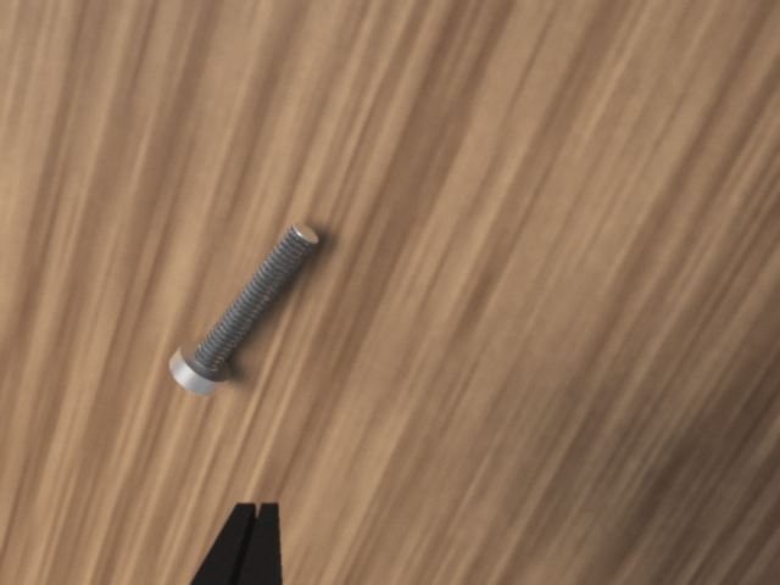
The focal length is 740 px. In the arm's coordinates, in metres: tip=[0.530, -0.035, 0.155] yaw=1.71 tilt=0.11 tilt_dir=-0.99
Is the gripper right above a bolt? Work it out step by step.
Bolt: pixel (210, 355)
Going straight down, the gripper lands at: (330, 363)
Gap right in the image: about -0.023 m
Gap up in the image: about 0.004 m
Image right, in the arm's axes = (cos(yaw), sin(yaw)) = (cos(1.71), sin(1.71)) = (-0.139, 0.990)
Image up, in the arm's axes = (-sin(yaw), cos(yaw)) = (-0.990, -0.139)
Move = gap right * image right + gap up * image up = -0.023 * (-0.139, 0.990) + 0.004 * (-0.990, -0.139) = (-0.001, -0.023) m
Target = tip + move = (0.530, -0.035) + (-0.001, -0.023) = (0.529, -0.058) m
Length of the move = sqrt((-0.001)^2 + (-0.023)^2) = 0.023 m
Lined up (within 0.02 m)? 0.023 >= 0.02, so no
